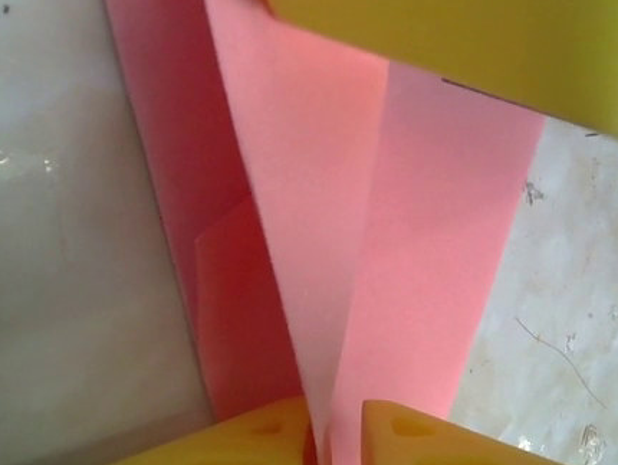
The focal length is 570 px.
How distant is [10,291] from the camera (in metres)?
0.069

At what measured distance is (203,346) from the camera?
0.281ft

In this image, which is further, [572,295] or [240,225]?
[572,295]

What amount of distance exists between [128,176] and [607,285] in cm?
17.2

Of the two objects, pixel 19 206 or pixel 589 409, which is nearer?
pixel 19 206

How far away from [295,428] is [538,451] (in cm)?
11.5

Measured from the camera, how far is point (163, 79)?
0.256ft

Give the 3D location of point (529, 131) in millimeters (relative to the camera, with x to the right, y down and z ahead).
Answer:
(57, -26, 143)

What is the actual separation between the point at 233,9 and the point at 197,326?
1.82 inches

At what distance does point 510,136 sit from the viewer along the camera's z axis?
0.451 ft

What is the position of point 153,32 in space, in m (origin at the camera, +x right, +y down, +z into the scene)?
(-0.021, -0.027, 0.077)

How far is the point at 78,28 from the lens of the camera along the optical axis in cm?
7.2

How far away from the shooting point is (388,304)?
11.2cm

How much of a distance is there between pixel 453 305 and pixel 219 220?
65 mm

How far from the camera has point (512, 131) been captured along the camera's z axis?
0.138 meters

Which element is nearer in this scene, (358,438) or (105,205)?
(105,205)

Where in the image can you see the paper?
[316, 231]

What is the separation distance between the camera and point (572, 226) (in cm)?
16.9
